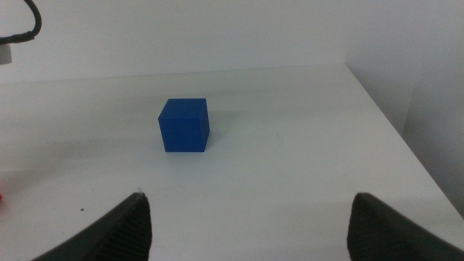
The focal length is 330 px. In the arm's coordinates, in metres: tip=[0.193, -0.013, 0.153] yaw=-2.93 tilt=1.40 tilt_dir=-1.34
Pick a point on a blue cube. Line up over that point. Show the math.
Blue cube: pixel (183, 119)
Where the gripper would land: below the image
Error right in the image ≈ -0.070 m
Error up in the image ≈ 0.251 m
Image right, in the arm's axes = (cos(yaw), sin(yaw)) = (cos(-2.93), sin(-2.93)) = (-0.978, -0.210)
Image up, in the arm's axes = (-sin(yaw), cos(yaw)) = (0.210, -0.978)
Move = error right × image right + error up × image up = -0.070 × (-0.978, -0.210) + 0.251 × (0.210, -0.978) = (0.121, -0.231) m
Goal = tip + move = (0.193, -0.013) + (0.121, -0.231) = (0.314, -0.244) m
Distance to move = √(0.121² + (-0.231)²) = 0.261 m
Lined up before the move (within 0.02 m)? 0.261 ≥ 0.02, so no
